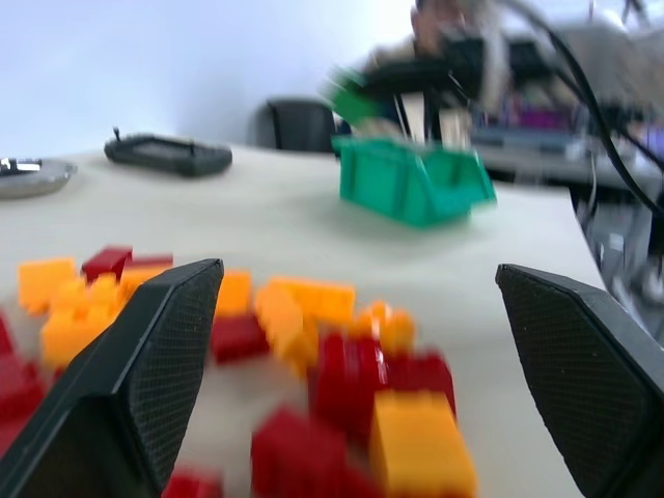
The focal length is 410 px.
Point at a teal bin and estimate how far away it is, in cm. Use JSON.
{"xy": [422, 187], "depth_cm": 44.1}
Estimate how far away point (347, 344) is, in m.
0.20
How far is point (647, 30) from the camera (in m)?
0.28
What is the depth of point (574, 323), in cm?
7.2
